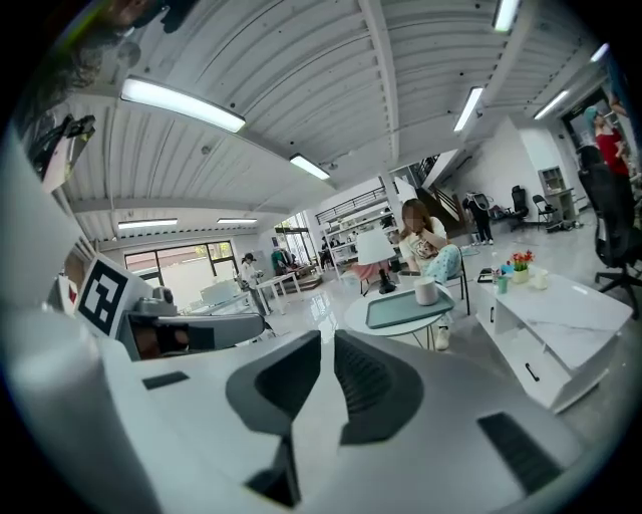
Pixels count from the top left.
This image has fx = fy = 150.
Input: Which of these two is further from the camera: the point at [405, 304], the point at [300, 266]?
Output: The point at [300, 266].
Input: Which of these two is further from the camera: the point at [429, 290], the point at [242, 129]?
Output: The point at [242, 129].
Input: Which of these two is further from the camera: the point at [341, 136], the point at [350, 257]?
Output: The point at [350, 257].
